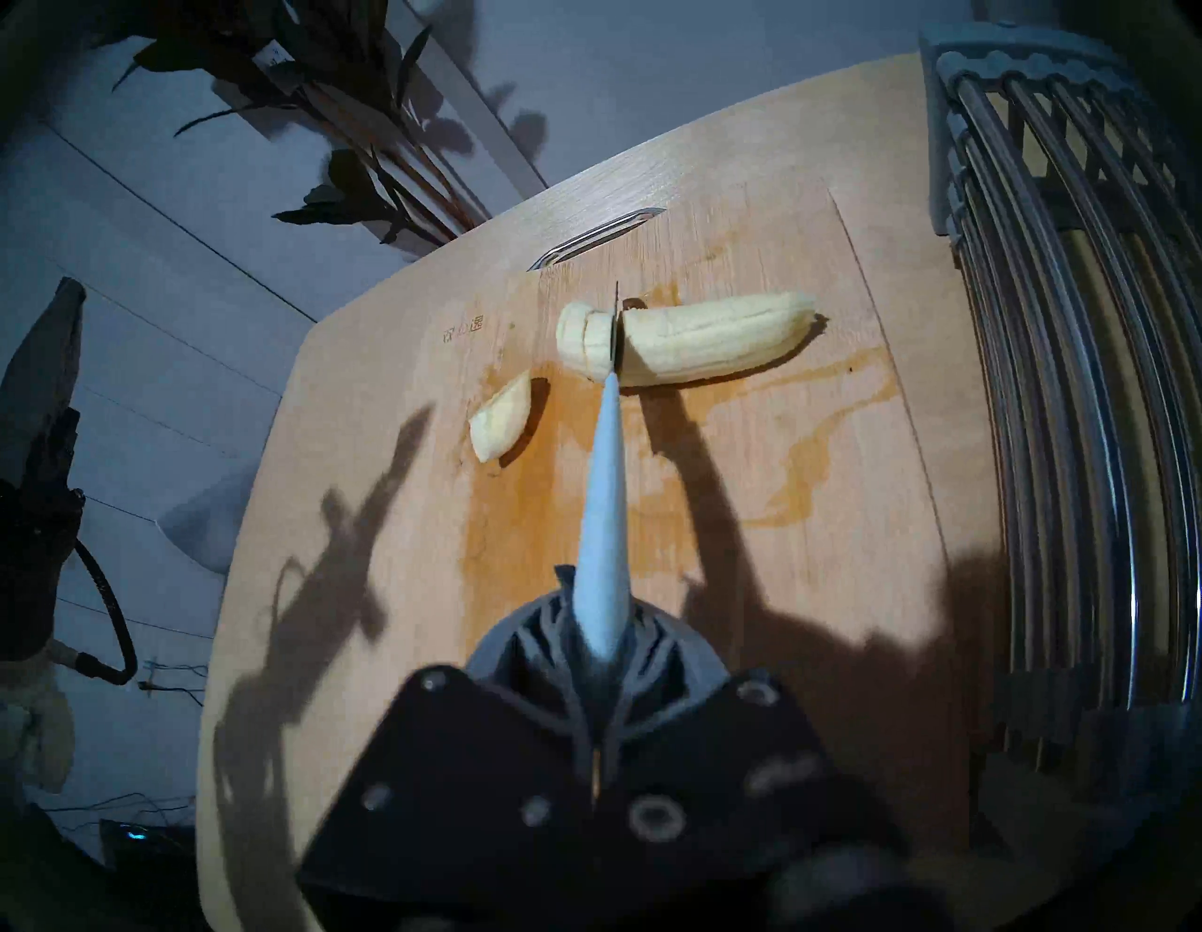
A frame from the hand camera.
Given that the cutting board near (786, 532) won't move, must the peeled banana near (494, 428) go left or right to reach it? right
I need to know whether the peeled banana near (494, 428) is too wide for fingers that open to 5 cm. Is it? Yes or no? no
